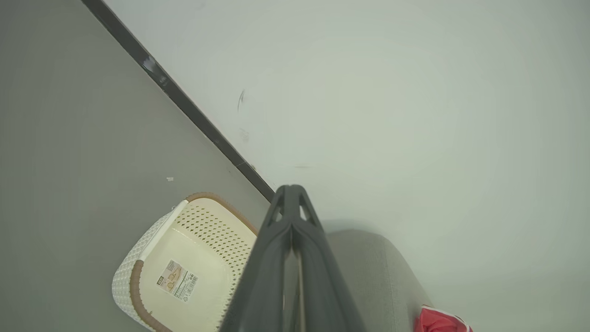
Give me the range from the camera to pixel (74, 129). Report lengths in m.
0.38 m
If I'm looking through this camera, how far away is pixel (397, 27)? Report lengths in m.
0.39 m
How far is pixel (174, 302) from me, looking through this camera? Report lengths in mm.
418 mm
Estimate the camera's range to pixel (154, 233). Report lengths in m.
0.31 m
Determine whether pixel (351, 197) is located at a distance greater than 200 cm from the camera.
no
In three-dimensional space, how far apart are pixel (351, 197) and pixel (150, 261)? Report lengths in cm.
55 cm
